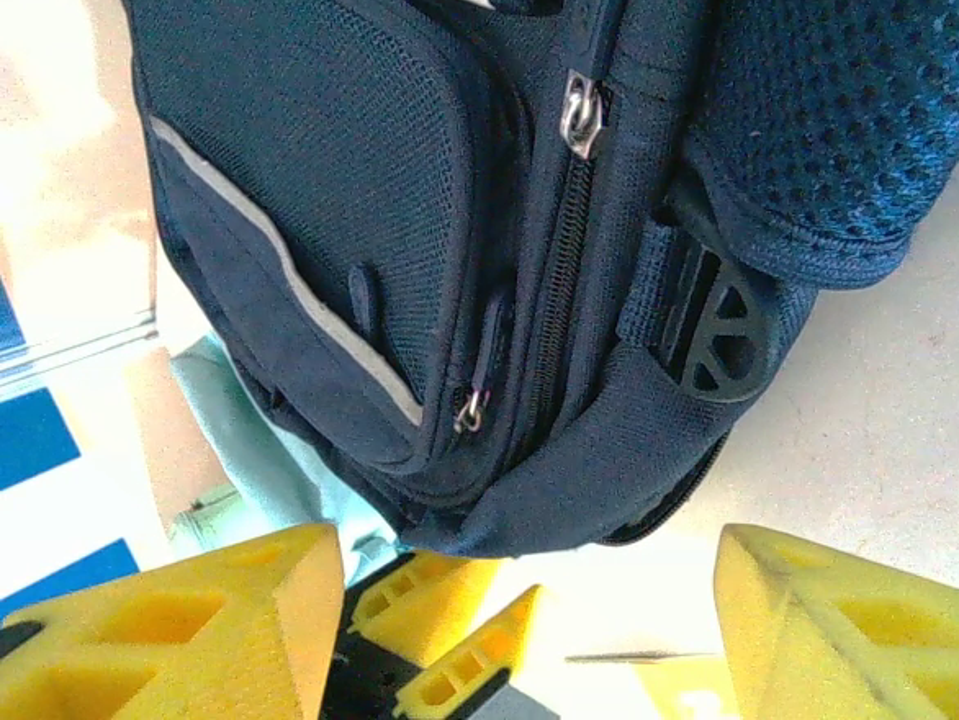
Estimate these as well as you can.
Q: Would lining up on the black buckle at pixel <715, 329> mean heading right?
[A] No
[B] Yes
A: B
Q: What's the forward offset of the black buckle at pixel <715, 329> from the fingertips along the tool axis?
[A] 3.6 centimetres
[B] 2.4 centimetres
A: A
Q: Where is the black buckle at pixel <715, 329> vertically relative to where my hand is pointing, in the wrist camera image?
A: Up 1.9 centimetres
